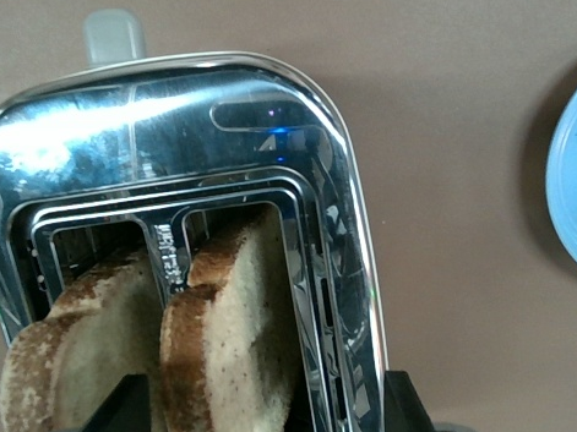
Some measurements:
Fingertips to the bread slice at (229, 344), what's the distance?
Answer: about 21 millimetres
